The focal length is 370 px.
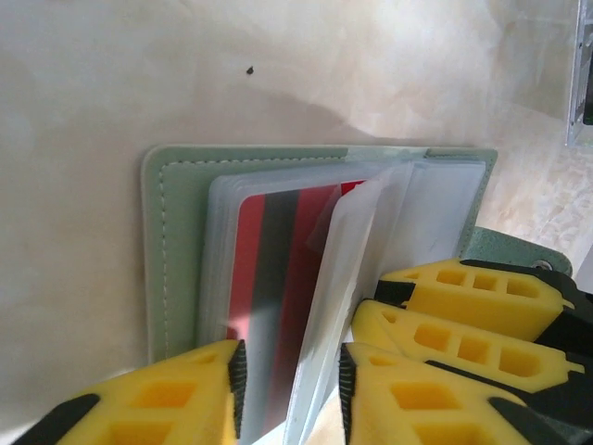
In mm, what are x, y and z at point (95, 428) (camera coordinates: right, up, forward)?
(-29, -30, 54)

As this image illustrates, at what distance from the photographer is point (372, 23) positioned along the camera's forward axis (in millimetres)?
97

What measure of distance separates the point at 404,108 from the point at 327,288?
6.4 cm

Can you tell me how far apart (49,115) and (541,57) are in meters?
0.205

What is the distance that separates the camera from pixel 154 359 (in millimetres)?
89

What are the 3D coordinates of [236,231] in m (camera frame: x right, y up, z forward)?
(-0.012, -0.001, 0.080)

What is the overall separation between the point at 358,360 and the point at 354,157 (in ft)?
0.195

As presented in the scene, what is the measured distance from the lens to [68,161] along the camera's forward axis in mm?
64

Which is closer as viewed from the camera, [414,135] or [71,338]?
[71,338]

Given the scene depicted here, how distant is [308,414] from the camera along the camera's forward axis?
0.128m

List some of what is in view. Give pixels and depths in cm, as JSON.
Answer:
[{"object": "card holder", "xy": [172, 242], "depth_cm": 8.0}, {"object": "red credit card", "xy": [277, 269], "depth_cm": 9.4}]

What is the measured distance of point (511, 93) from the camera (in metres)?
0.167

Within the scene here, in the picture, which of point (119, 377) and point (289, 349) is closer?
point (119, 377)

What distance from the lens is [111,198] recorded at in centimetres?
7.2

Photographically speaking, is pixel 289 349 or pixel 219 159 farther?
pixel 289 349

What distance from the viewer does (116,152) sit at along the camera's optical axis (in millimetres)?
69

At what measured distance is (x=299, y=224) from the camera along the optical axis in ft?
0.304

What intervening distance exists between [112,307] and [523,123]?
0.678 feet
